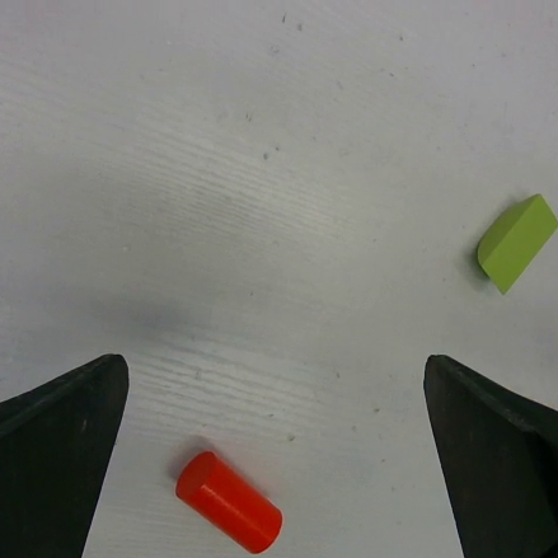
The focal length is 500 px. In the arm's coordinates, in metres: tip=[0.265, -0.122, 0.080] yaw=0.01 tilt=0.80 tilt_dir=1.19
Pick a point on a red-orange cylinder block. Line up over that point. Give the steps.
Red-orange cylinder block: at (209, 486)
Where the gripper would land: (209, 342)
Offset right in the picture: about -0.005 m
Offset up in the picture: about -0.061 m
Picture right, in the arm's axes = (cos(yaw), sin(yaw)) = (cos(0.01), sin(0.01)) = (1.000, 0.010)
Picture up, in the arm's axes = (-sin(yaw), cos(yaw)) = (-0.010, 1.000)
Move = offset right * picture right + offset up * picture up = -0.005 * (1.000, 0.010) + (-0.061) * (-0.010, 1.000) = (-0.004, -0.061) m
Target = tip + move = (0.265, -0.122) + (-0.004, -0.061) = (0.261, -0.183) m
Length of the move = sqrt((-0.004)^2 + (-0.061)^2) = 0.061 m
Already lined up (within 0.02 m)? 0.061 >= 0.02, so no
